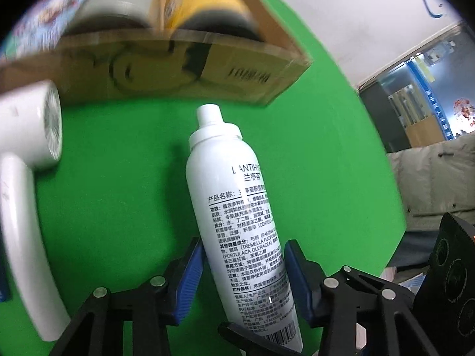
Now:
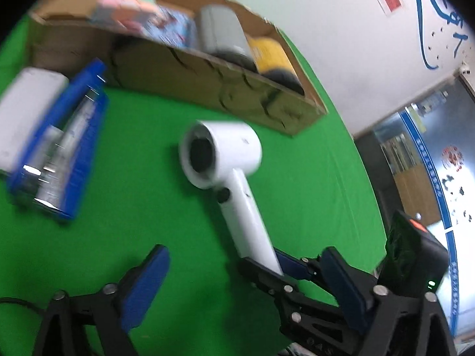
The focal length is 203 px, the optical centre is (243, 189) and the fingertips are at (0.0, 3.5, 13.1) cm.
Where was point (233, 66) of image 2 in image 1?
[102, 35]
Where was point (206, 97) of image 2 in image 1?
[101, 89]
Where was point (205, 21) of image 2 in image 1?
out of view
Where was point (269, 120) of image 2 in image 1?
[213, 90]
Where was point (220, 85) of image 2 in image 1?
[106, 67]
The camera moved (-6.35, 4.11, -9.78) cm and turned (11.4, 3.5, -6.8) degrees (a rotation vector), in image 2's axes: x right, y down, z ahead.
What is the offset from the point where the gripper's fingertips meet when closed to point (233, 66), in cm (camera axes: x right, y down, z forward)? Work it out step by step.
In image 1: (102, 35)
Lens distortion: too large to triangulate
Depth ≈ 17.5 cm
Right of the camera ≈ -1.0 cm
Down from the camera ≈ -12.2 cm
Offset = (right, down, depth) - fingertips = (-1.0, -12.2, 17.5) - (0.0, 3.5, 13.1) = (-1.0, -15.7, 4.4) cm
Would closing now pinch that exact spot? no
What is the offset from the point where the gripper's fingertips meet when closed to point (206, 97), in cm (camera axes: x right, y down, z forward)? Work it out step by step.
In image 1: (101, 89)
Lens distortion: too large to triangulate
Depth ≈ 21.0 cm
Right of the camera ≈ -4.2 cm
Down from the camera ≈ -10.3 cm
Offset = (right, down, depth) - fingertips = (-4.2, -10.3, 21.0) - (0.0, 3.5, 13.1) = (-4.2, -13.8, 7.9) cm
Would closing now pinch that exact spot? no
